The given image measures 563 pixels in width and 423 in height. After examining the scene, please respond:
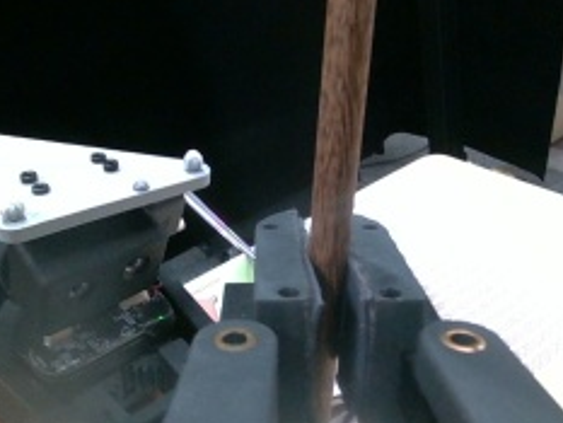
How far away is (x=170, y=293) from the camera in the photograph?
0.613ft

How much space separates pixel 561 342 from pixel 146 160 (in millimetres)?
356

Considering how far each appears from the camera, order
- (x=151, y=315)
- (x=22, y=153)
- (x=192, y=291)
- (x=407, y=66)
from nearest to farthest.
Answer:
(x=22, y=153), (x=151, y=315), (x=192, y=291), (x=407, y=66)

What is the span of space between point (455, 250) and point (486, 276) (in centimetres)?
4.9

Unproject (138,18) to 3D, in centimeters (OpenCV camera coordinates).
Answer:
(-31.8, -43.1, 116.9)

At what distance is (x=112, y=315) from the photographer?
0.173 meters

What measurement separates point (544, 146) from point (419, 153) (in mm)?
459

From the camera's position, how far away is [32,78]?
3.568 ft

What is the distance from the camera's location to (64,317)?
0.158 m

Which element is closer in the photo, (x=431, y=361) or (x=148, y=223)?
(x=431, y=361)

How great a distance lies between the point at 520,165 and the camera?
5.107 feet

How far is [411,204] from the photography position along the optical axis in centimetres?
59.2

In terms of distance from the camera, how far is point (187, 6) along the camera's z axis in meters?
1.223

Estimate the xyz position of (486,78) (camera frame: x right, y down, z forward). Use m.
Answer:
(0.586, -0.379, 1.519)

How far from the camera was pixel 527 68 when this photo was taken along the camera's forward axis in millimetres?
1388

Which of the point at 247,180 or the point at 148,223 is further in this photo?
the point at 247,180

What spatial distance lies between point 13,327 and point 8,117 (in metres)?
1.075
